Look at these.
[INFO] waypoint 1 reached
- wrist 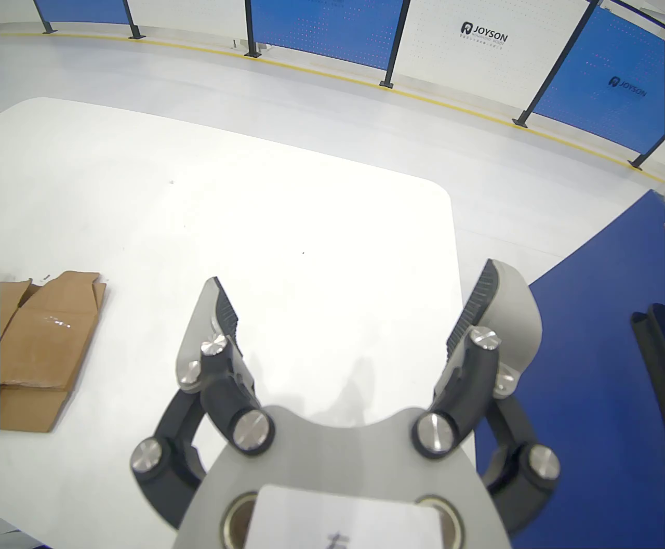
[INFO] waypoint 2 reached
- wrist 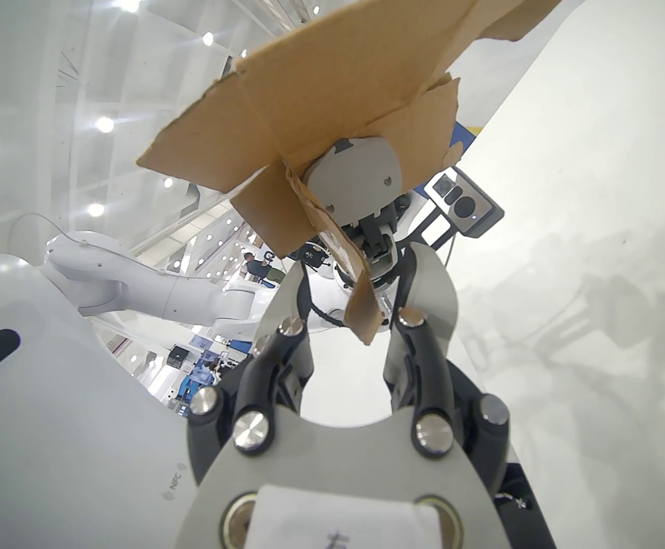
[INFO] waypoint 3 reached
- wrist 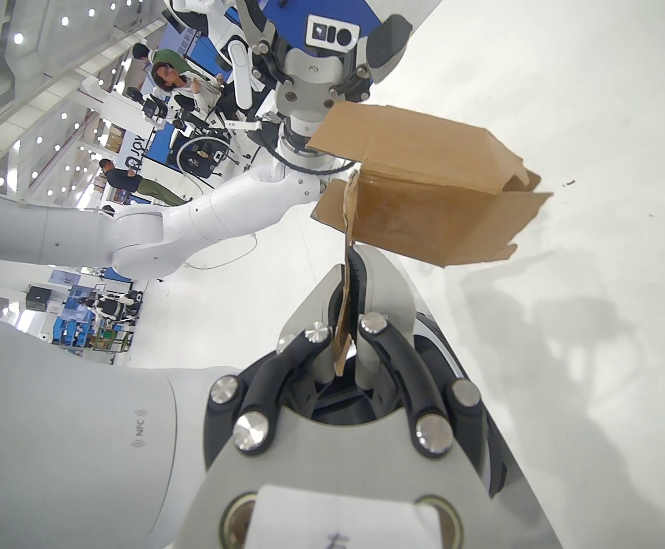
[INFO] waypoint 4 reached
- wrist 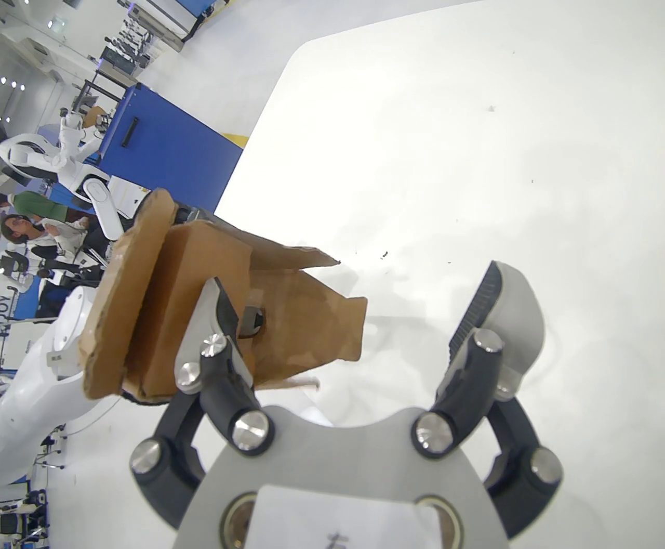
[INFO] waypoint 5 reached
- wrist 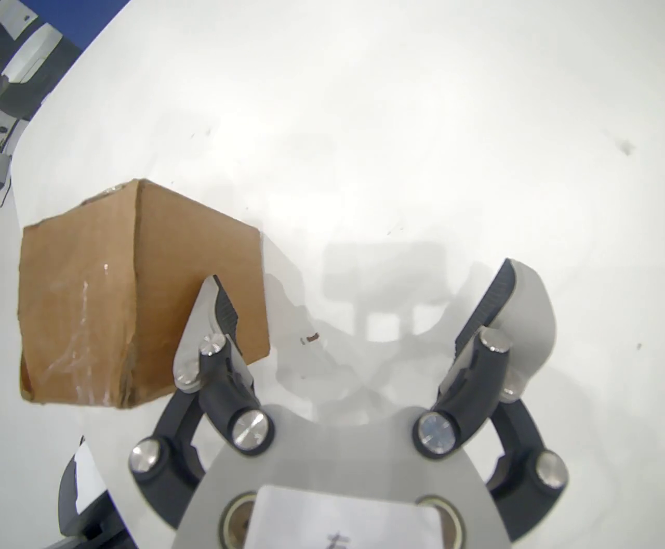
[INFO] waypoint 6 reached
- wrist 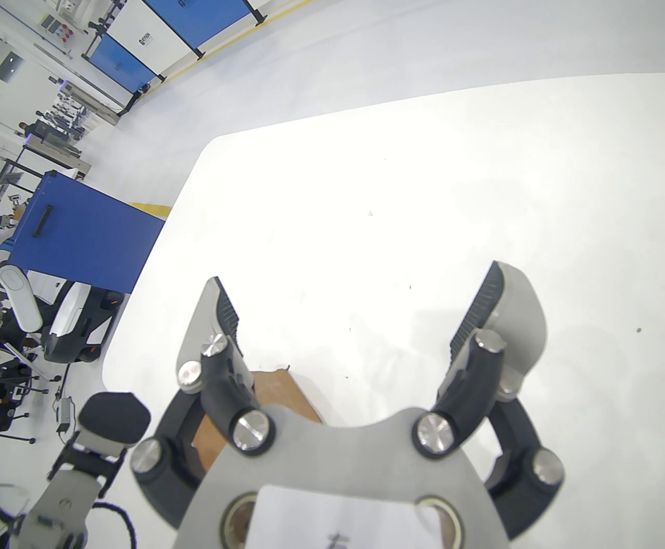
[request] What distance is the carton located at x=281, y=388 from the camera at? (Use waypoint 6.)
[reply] 26.0 cm
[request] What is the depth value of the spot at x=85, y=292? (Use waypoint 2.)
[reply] 37.7 cm
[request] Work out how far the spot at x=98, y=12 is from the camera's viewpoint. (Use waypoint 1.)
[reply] 249.6 cm
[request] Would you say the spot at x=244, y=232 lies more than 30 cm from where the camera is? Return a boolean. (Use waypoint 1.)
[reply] true
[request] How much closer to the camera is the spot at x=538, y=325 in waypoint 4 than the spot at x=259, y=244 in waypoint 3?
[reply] 226.9 cm
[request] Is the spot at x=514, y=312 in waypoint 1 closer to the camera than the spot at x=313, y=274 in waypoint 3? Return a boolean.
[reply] true
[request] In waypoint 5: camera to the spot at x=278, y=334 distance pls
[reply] 14.4 cm
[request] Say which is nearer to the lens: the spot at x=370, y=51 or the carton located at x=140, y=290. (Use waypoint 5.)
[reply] the carton located at x=140, y=290
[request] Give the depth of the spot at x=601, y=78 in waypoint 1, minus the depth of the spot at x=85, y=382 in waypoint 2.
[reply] 178.8 cm
